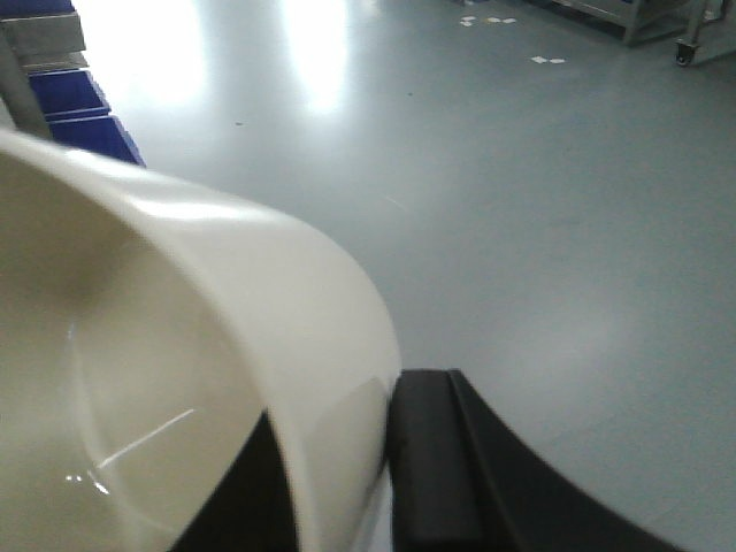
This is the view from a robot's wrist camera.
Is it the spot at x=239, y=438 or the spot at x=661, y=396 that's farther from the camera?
The spot at x=661, y=396.
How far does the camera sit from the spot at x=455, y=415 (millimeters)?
101 mm.
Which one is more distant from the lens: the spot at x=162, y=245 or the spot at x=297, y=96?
The spot at x=297, y=96.
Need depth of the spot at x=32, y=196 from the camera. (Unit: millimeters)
147 mm.
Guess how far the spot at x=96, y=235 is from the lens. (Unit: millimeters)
159 mm.
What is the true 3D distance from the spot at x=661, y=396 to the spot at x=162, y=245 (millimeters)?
1382 mm.
